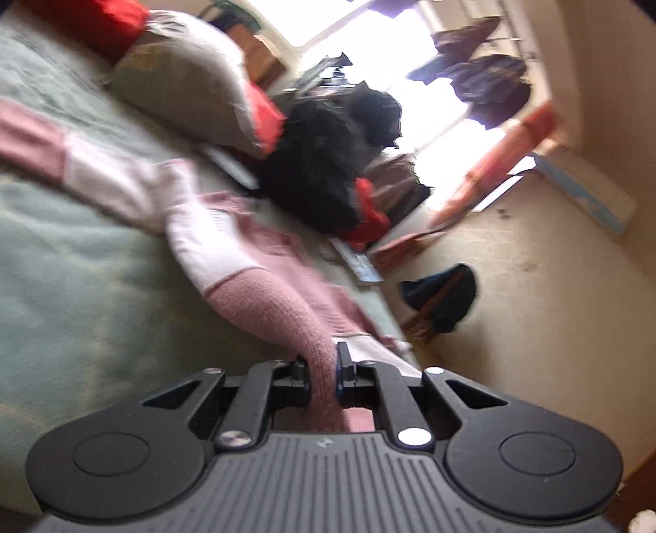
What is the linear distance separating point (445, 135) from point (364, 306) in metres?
2.840

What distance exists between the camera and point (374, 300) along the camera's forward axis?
1.040 metres

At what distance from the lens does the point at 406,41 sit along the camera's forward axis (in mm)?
2138

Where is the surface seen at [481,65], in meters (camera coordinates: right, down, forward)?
(1.213, -1.636, 1.709)

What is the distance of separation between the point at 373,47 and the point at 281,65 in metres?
1.156

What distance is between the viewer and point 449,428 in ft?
0.222

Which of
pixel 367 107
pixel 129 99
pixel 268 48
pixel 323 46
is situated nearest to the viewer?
pixel 129 99

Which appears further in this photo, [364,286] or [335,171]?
[364,286]

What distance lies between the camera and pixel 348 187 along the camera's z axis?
2.817 feet

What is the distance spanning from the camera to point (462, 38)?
1274 mm

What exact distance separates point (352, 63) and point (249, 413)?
2.114 meters

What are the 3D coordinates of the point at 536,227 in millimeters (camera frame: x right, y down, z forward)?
(1468, -342, 1735)

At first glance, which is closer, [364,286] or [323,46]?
[364,286]

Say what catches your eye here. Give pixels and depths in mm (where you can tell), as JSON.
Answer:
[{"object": "pale green bed cover", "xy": [74, 287], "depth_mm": 182}, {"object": "bright window", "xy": [447, 112]}]

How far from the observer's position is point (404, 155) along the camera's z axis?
2.195 metres

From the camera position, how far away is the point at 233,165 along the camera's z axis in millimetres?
735

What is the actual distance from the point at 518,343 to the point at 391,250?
127.6 cm

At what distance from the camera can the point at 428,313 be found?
154.0cm
